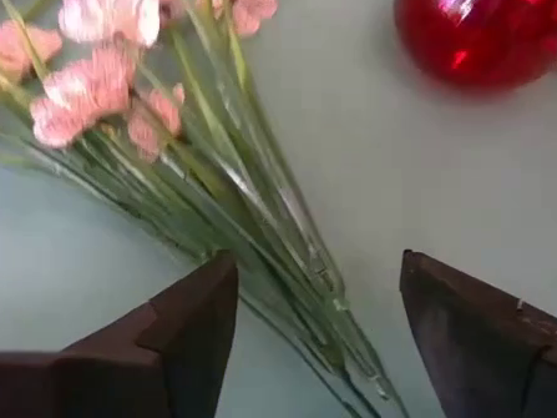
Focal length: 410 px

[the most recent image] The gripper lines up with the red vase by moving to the right.
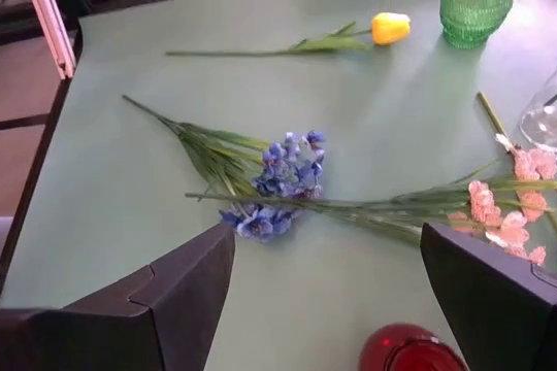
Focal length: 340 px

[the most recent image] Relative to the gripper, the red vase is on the right.
